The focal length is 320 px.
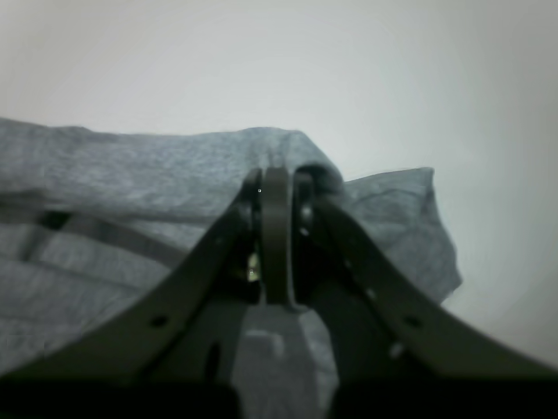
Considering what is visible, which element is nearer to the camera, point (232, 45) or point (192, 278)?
point (192, 278)

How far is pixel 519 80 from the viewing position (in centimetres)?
27.3

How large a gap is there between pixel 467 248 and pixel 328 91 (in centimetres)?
16.8

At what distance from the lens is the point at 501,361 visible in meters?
0.044

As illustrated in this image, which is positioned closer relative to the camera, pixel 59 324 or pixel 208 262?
pixel 208 262

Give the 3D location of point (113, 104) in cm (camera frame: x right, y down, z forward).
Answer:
(-12.3, -7.8, 24.8)

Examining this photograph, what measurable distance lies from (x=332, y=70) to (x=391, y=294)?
0.241 m

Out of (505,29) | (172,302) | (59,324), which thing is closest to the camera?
(172,302)

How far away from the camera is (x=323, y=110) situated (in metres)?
0.256

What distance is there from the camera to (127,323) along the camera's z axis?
0.193 feet

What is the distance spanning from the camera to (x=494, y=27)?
0.926 ft

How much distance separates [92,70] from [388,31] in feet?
0.800

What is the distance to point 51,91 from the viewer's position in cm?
24.7

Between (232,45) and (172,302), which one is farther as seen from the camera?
(232,45)

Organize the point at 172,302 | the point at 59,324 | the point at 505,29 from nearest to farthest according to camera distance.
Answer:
the point at 172,302 → the point at 59,324 → the point at 505,29

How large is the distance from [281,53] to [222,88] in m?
0.058

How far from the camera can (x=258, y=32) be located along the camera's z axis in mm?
266

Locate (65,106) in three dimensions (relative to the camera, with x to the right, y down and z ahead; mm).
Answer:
(-155, -75, 245)

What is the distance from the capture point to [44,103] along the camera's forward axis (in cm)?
24.5

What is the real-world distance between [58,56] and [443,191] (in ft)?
1.032

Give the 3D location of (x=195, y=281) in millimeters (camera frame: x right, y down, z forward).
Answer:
(-18, 16, 70)

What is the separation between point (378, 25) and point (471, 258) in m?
0.214

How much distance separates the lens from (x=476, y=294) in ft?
0.766
